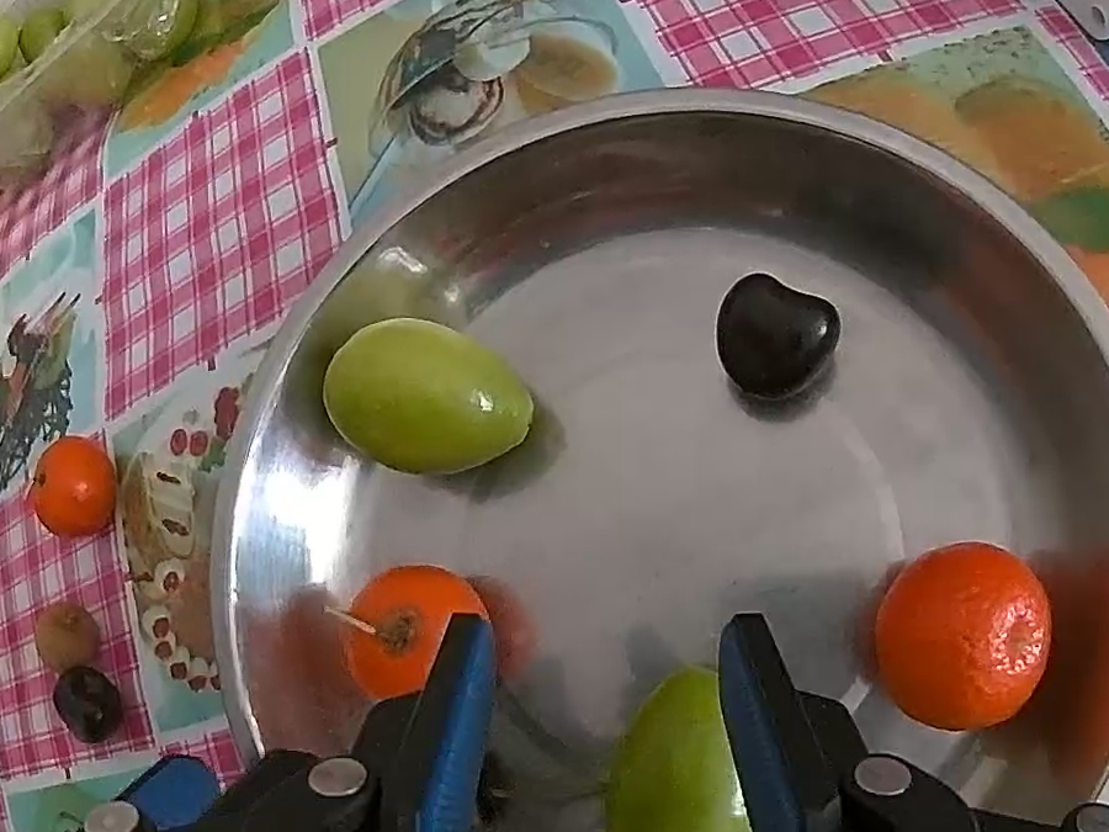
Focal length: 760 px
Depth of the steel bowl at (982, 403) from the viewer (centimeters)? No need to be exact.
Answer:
Approximately 17 centimeters
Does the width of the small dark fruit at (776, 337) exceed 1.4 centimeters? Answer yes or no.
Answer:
Yes
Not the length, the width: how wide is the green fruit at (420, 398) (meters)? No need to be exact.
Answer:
Approximately 0.05 meters
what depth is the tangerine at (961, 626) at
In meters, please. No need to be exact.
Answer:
Approximately 0.14 meters
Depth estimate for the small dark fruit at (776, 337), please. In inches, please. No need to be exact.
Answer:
Approximately 7 inches
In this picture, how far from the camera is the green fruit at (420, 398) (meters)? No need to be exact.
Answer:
Approximately 0.18 meters
